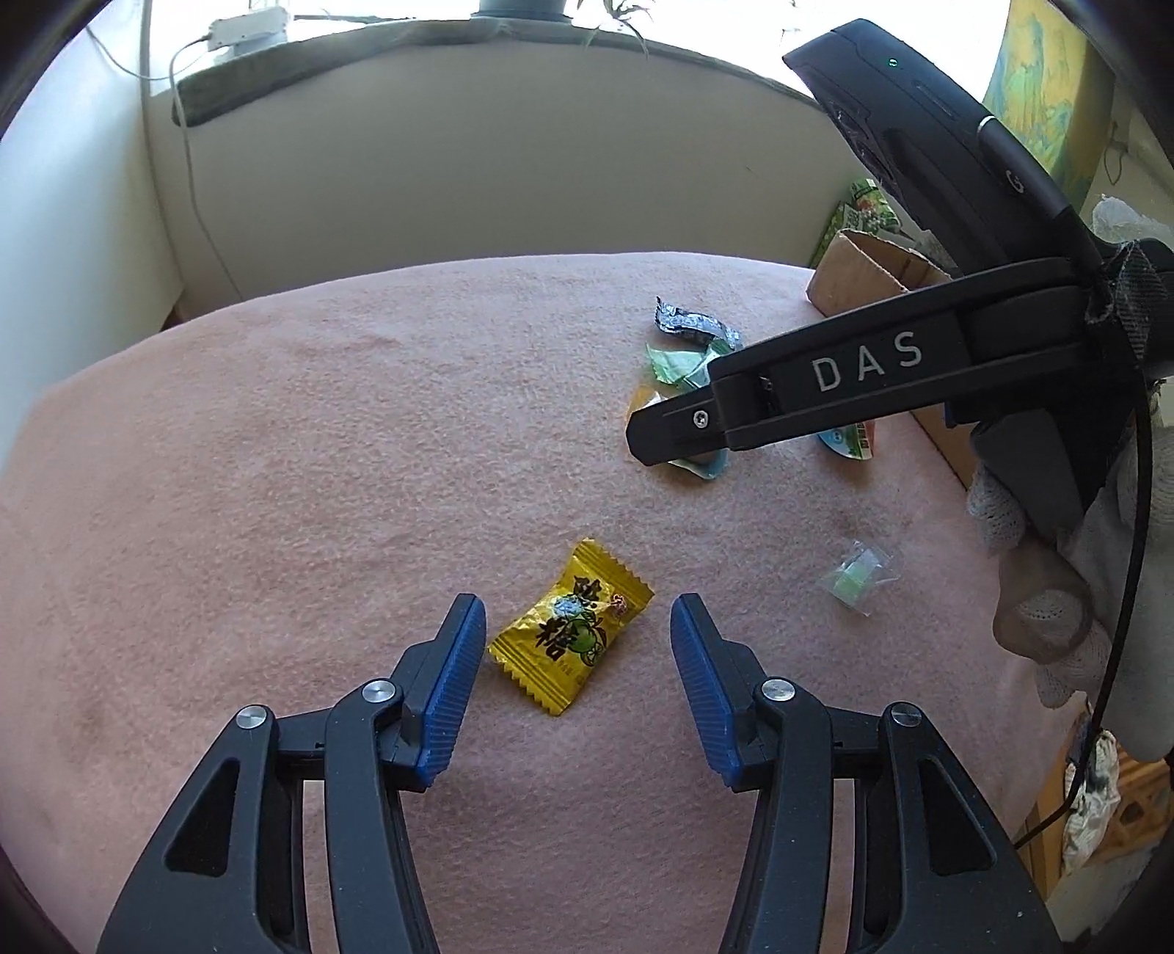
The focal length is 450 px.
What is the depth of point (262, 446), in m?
0.149
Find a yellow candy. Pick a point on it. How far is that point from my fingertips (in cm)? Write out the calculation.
Where the fingertips would meet: pixel (578, 604), depth ≈ 13.1 cm
Yellow candy: pixel (552, 647), depth ≈ 12.0 cm
Forward = object depth - fingertip depth = 12.0 - 13.1 = -1.1 cm
Right of the fingertips ≈ -0.7 cm
Down from the fingertips ≈ 1.0 cm
Distance = √(forward² + right² + down²) = √((-1.1)² + (-0.7)² + 1.0²) = 1.6 cm
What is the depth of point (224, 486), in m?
0.135
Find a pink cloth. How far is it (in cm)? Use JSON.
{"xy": [258, 501], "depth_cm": 13.5}
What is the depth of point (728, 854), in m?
0.093
